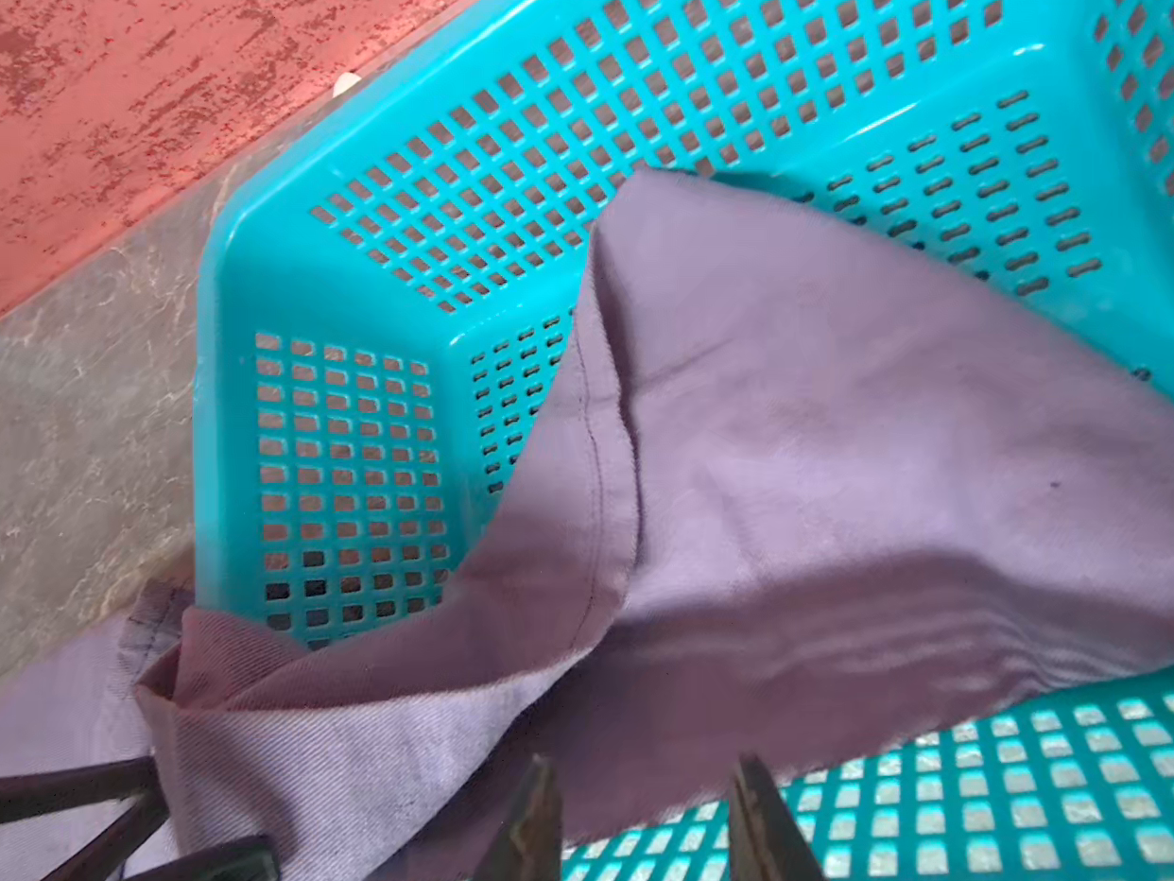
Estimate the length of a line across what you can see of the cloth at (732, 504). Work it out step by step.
True size: about 22.4 cm
Endpoints: (639, 174), (807, 768)
Size in pixels = sqrt((807 - 639)^2 + (768 - 174)^2) = 617 px
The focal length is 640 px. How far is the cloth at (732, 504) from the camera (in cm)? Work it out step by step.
Distance from the camera = focal length * true size / size in pixels = 640 * 22.4 / 617 = 23.2 cm
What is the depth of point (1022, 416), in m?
0.202
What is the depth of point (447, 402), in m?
0.335
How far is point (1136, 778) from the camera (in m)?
0.150
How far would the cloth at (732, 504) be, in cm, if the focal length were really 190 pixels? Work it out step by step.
Distance from the camera = focal length * true size / size in pixels = 190 * 22.4 / 617 = 6.9 cm
